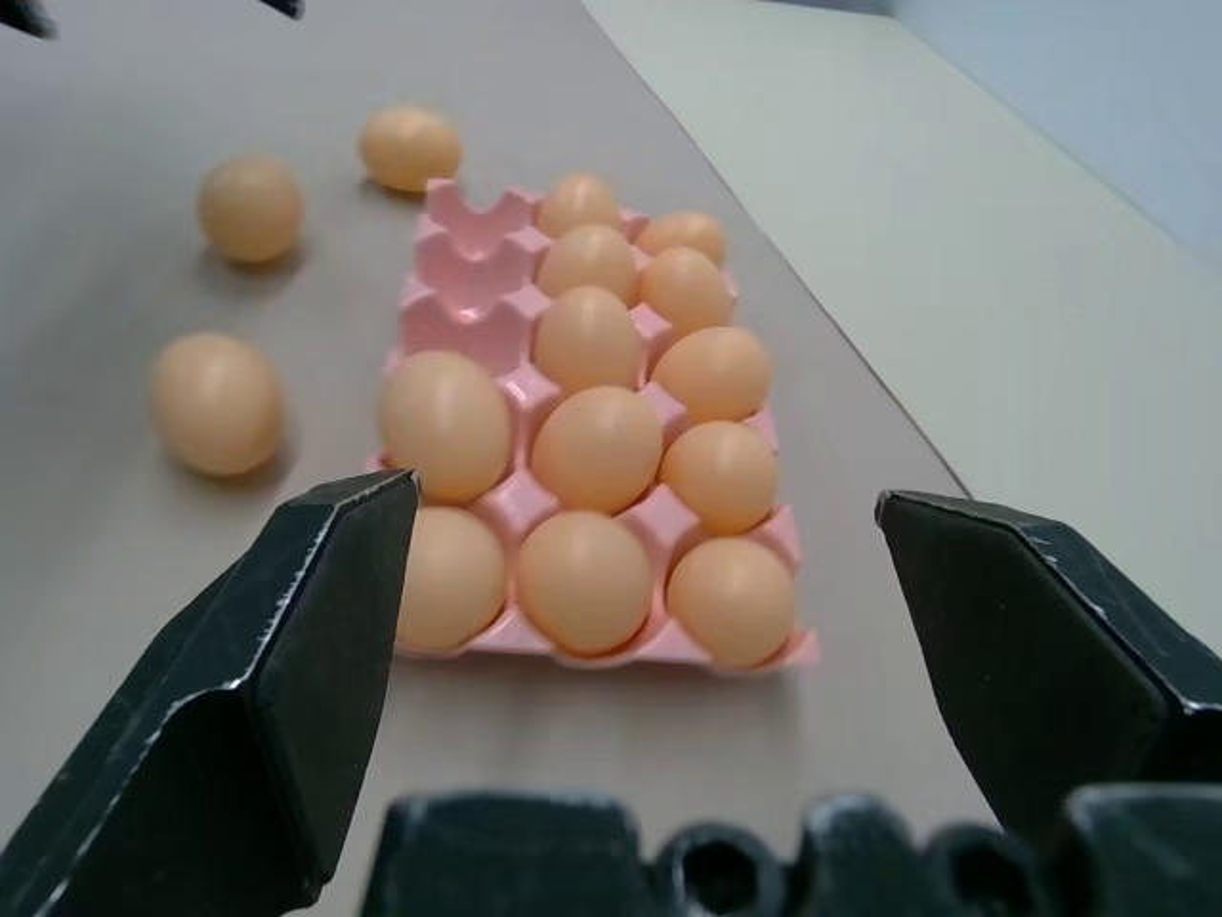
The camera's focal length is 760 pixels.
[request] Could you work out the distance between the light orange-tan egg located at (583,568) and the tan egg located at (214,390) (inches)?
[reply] Approximately 5.0 inches.
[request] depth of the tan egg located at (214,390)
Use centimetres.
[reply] Around 22.9 centimetres.
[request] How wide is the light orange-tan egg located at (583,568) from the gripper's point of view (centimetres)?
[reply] About 4.0 centimetres across.
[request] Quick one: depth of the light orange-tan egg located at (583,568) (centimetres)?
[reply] It's about 20.4 centimetres away.
